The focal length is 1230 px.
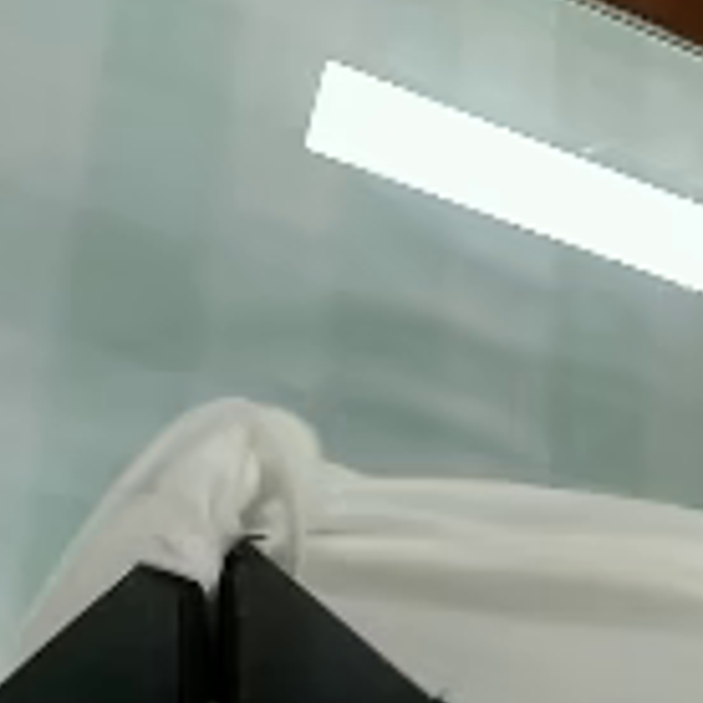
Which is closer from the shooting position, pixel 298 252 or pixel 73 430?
pixel 73 430

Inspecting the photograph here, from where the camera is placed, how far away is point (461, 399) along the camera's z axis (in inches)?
14.35

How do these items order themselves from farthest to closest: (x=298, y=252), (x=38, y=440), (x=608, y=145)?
(x=608, y=145) > (x=298, y=252) > (x=38, y=440)

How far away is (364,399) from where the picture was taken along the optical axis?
348 millimetres

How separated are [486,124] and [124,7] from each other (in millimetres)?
122

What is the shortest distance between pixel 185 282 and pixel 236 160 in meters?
0.04

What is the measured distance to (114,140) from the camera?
33.4 cm

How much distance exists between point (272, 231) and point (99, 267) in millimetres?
54

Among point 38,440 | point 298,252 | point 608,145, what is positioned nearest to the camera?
point 38,440

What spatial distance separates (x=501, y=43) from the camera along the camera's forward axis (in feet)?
1.36

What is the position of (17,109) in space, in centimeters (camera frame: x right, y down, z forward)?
(-8.9, -6.5, 32.3)

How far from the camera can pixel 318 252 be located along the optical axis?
1.166ft

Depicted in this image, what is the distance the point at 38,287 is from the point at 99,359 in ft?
0.08

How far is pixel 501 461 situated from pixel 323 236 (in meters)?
0.08

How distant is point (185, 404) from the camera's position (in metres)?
0.32

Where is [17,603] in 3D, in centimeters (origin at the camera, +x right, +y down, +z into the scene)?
(-7.9, 6.0, 28.4)

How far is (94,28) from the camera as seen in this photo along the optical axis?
13.46 inches

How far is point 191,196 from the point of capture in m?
0.34

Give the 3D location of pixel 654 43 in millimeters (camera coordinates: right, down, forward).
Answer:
(107, -109, 451)

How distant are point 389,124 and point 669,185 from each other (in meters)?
0.11

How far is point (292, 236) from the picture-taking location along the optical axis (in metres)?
0.35

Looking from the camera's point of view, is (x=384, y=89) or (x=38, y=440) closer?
(x=38, y=440)

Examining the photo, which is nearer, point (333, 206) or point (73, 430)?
point (73, 430)
